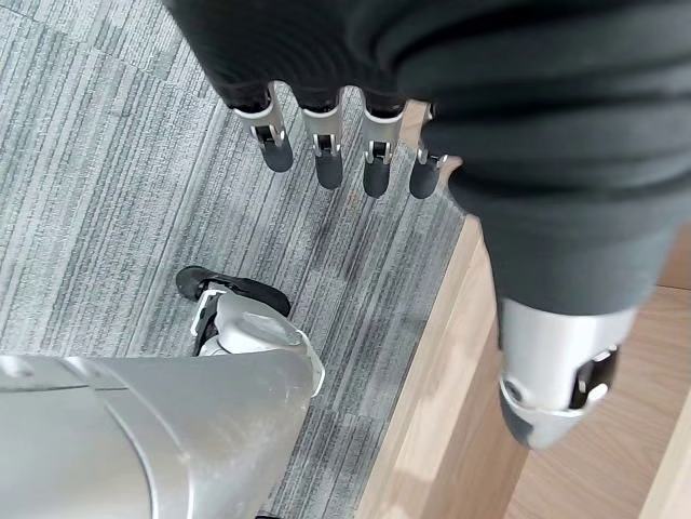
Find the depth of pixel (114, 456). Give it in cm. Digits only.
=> 10.1
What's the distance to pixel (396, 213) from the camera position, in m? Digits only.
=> 0.648
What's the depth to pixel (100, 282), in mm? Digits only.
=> 516
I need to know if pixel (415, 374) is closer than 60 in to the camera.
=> yep
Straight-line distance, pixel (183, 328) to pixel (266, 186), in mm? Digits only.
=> 272
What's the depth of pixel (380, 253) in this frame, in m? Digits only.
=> 0.649
